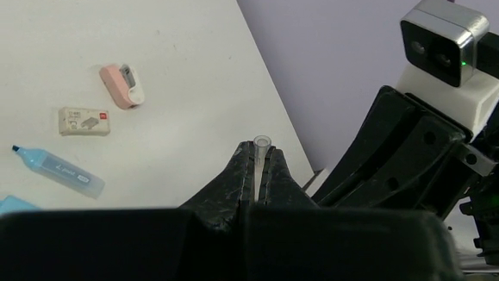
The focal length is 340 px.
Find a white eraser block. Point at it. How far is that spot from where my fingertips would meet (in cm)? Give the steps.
Where the fingertips would meet: pixel (262, 154), depth ≈ 14.9 cm
White eraser block: pixel (77, 121), depth ≈ 40.4 cm
Ahead = object depth − fingertip depth = 40.4 − 14.9 = 25.5 cm
Right of the fingertips ≈ -23.2 cm
Down from the fingertips ≈ -1.0 cm
Total distance = √(ahead² + right² + down²) = √(25.5² + (-23.2)² + (-1.0)²) = 34.5 cm
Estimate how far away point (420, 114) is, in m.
0.202
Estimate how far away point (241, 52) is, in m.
0.764
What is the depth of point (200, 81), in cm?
62.2
